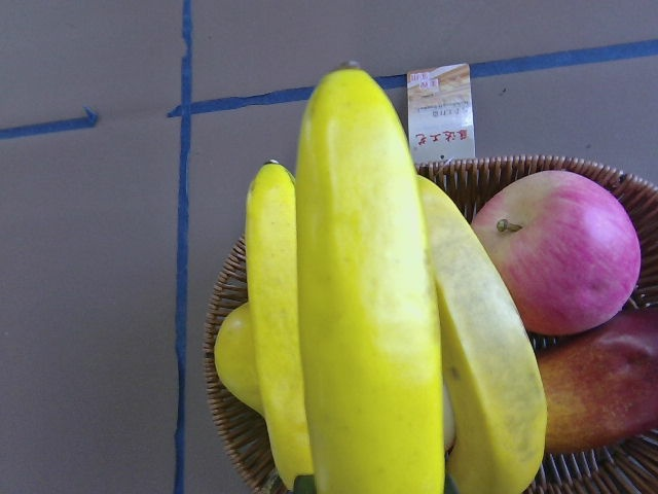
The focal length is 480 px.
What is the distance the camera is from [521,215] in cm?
24.1

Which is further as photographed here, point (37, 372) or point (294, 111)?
point (37, 372)

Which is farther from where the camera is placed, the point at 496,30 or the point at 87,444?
the point at 87,444

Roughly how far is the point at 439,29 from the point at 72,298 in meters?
0.363

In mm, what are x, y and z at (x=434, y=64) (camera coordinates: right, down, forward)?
(74, -128, 337)

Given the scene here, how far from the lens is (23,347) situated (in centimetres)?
41.2

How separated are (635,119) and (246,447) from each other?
1.068 ft

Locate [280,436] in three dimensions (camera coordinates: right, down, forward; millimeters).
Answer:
(-24, 93, 231)

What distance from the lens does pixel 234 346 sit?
266 mm

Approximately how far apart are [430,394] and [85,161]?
40.4cm

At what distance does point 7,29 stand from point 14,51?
2.7cm

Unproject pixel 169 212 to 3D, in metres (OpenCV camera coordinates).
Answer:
(-0.130, -0.027, 0.385)

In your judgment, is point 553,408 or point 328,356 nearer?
point 328,356

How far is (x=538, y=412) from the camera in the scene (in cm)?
22.2

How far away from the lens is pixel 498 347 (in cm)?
21.8

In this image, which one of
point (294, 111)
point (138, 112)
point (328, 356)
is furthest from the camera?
point (138, 112)

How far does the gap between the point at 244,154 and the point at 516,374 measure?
252 mm

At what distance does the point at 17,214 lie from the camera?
428 millimetres

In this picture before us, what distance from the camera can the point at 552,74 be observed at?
1.031ft

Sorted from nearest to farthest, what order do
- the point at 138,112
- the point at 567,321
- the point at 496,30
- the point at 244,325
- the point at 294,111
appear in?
the point at 567,321
the point at 244,325
the point at 496,30
the point at 294,111
the point at 138,112

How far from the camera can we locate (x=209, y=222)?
374 mm

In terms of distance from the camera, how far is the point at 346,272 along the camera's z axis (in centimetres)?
9.9

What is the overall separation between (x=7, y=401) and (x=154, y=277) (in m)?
0.180
